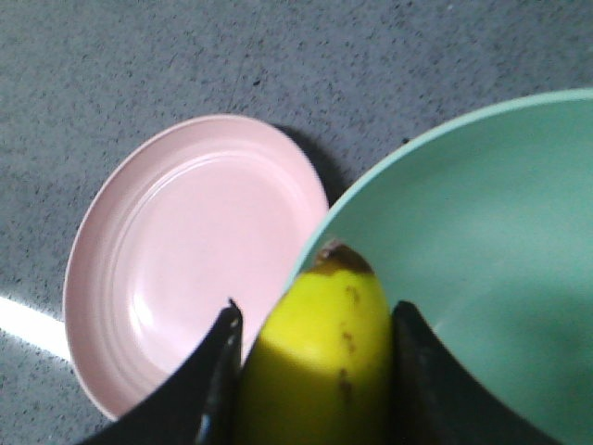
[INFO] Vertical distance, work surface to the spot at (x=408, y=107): 0 cm
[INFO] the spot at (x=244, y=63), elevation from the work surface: 0 cm
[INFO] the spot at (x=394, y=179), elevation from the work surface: 9 cm
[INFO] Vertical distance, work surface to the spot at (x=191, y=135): 2 cm
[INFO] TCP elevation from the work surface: 14 cm
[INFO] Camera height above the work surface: 25 cm
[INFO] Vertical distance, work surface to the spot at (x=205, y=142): 2 cm
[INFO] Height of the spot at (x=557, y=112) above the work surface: 9 cm
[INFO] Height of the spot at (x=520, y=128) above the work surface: 9 cm
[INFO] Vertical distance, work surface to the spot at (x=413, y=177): 8 cm
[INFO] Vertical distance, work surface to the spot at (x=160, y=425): 19 cm
